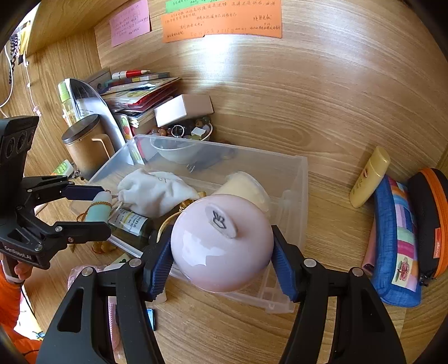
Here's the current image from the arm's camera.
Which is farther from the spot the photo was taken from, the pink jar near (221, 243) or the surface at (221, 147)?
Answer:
The surface at (221, 147).
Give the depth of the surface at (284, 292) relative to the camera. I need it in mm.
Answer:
70 mm.
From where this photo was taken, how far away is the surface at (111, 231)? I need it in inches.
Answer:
6.4 in.
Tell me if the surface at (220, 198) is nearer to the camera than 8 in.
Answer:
Yes.
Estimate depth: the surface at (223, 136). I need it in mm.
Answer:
314 mm.
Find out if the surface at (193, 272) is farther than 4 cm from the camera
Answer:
Yes.
